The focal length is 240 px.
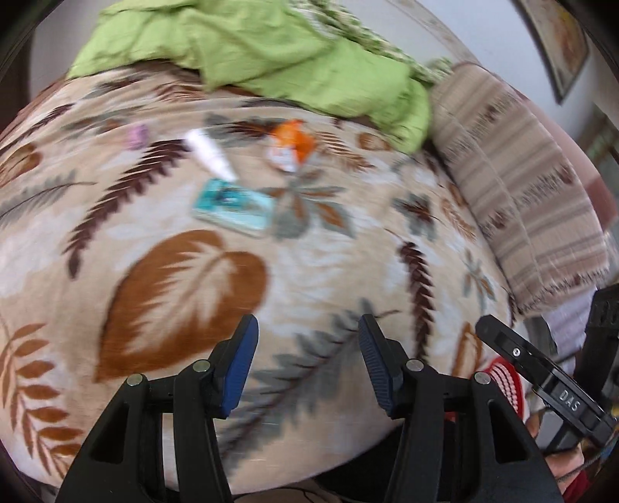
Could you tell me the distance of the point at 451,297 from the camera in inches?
12.51

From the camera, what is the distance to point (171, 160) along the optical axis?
0.246 meters

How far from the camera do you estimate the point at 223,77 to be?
37.2 cm

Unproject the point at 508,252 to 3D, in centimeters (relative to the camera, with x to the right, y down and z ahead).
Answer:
(52.8, -1.3, 46.2)

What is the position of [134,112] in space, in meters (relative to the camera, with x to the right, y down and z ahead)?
(-0.292, -0.244, 0.261)

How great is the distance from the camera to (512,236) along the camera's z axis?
45.0 centimetres

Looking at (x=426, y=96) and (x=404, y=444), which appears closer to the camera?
(x=404, y=444)

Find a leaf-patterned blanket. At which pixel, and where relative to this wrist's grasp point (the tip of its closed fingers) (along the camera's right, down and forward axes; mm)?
(329,271), offset (22, -21, 124)

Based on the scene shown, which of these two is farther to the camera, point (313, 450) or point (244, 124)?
point (244, 124)

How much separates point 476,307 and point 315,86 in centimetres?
61.4

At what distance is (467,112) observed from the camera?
49.8cm

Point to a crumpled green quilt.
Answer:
(270, 50)

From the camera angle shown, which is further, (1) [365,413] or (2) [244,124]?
(2) [244,124]

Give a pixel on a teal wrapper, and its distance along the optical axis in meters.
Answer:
(231,206), 0.229 meters

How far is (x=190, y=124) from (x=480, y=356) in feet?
1.977

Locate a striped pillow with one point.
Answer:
(522,185)

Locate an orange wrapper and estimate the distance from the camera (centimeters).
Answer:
[292,142], 28.6 centimeters

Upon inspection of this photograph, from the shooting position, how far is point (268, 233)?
25.2cm

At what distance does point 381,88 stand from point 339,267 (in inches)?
22.71

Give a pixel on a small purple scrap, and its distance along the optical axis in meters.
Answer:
(137, 135), 0.216 meters

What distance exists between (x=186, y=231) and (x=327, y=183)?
8.75 inches

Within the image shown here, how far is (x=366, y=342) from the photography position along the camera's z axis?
0.347 feet

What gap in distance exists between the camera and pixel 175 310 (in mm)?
162
